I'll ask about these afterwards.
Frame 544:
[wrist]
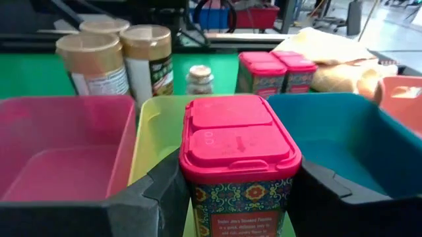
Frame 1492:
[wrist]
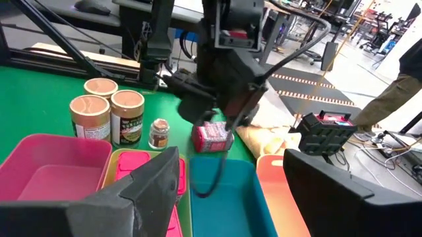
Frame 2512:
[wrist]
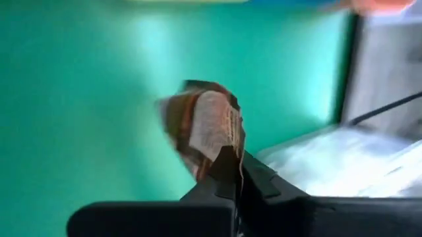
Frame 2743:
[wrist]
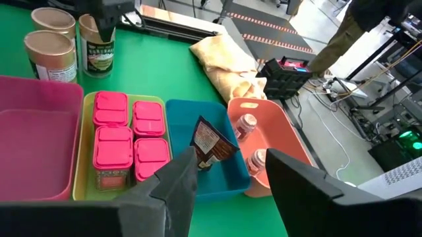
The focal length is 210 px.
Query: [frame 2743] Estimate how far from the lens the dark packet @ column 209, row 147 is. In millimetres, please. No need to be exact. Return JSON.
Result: {"result_mm": 368}
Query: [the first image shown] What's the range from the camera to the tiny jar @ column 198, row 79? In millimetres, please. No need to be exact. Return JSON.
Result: {"result_mm": 292}
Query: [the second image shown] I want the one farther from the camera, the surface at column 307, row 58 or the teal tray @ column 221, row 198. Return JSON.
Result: {"result": "surface at column 307, row 58"}
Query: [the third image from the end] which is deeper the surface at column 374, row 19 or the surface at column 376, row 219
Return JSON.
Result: {"result": "surface at column 374, row 19"}
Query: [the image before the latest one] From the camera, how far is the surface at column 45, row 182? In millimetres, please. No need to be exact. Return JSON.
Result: {"result_mm": 218}
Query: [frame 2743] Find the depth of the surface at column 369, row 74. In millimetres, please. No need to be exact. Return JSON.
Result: {"result_mm": 3181}
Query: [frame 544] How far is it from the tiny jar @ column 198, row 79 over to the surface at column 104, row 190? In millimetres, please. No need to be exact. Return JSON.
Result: {"result_mm": 173}
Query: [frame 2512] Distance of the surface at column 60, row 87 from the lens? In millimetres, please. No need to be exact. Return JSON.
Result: {"result_mm": 202}
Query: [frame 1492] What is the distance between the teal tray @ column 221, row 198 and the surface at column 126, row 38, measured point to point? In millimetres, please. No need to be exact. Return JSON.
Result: {"result_mm": 750}
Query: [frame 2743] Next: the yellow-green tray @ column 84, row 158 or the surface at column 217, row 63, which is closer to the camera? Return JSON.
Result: {"result": "yellow-green tray @ column 84, row 158"}
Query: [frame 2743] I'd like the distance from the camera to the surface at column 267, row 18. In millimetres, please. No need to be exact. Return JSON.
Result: {"result_mm": 3606}
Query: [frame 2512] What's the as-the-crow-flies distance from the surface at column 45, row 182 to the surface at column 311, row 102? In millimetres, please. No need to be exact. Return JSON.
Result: {"result_mm": 398}
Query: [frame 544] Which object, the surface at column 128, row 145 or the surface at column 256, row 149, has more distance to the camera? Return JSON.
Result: {"result": "surface at column 128, row 145"}
